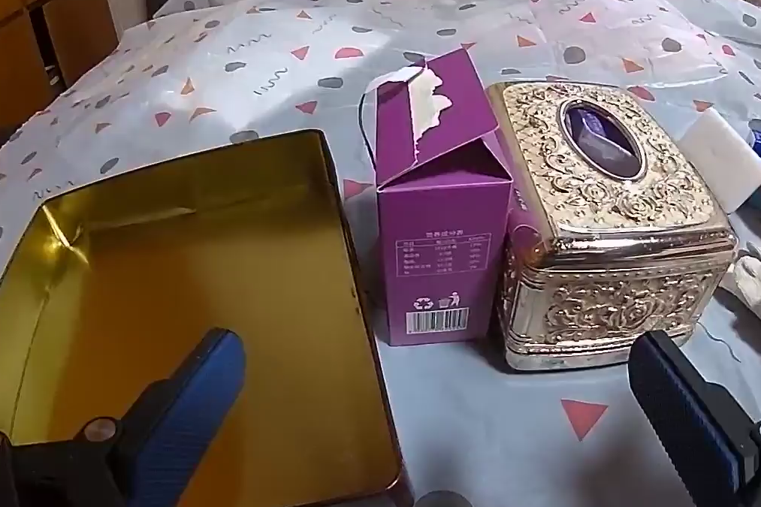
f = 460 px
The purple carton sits 19.7 centimetres from the camera.
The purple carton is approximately 5.9 centimetres in width.
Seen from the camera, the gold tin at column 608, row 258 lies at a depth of 19.6 centimetres.
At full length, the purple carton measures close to 16.3 centimetres.
